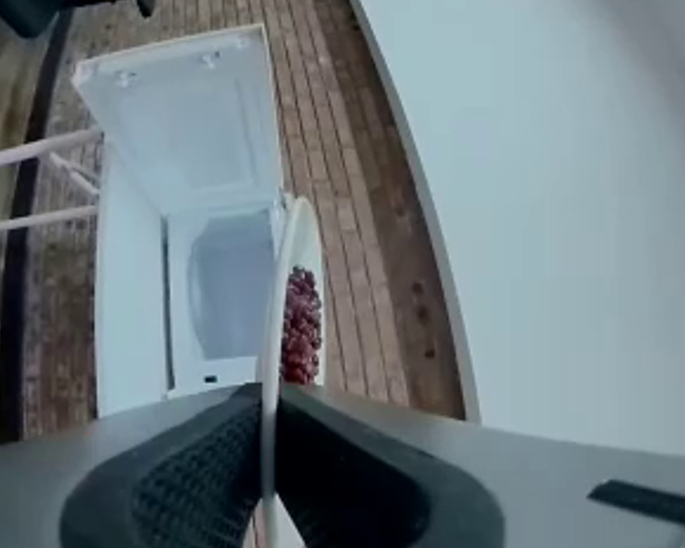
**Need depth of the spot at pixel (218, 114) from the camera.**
41.7 cm

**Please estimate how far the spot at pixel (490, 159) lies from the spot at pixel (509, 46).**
54.4 cm

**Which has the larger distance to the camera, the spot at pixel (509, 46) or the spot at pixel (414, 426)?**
the spot at pixel (509, 46)

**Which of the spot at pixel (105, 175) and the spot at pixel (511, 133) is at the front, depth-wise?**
the spot at pixel (105, 175)

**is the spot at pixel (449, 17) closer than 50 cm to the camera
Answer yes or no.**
no

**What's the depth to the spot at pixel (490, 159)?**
103.7 cm

